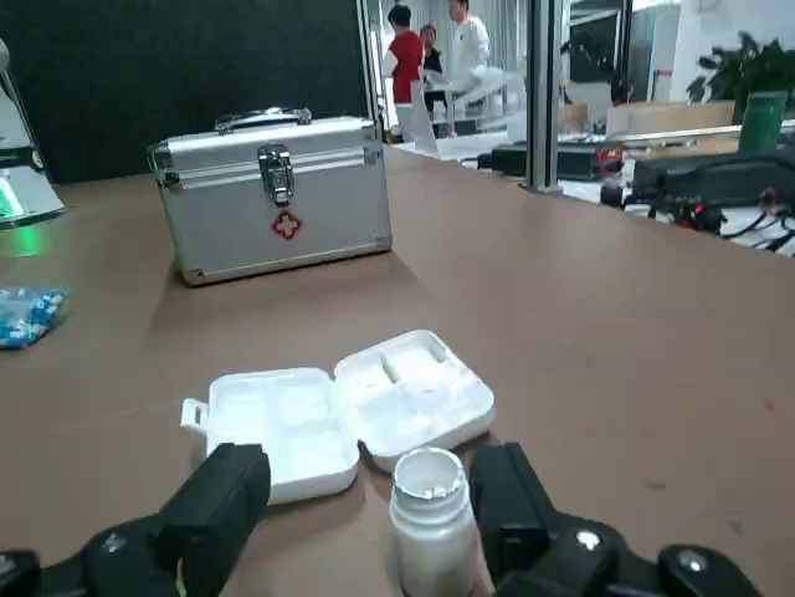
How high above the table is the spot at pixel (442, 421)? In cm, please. 2.2 centimetres.
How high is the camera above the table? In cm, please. 18.6 centimetres.
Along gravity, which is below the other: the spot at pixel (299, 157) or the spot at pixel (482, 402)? The spot at pixel (482, 402).
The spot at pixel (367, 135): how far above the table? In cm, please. 14.1 centimetres.
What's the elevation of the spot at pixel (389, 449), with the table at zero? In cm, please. 1.7 centimetres.
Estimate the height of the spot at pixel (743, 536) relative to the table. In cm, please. 0.0 centimetres.
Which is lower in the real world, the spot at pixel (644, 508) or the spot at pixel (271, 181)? The spot at pixel (644, 508).
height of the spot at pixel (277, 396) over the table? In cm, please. 1.7 centimetres.
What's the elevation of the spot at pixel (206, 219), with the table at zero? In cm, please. 7.7 centimetres.
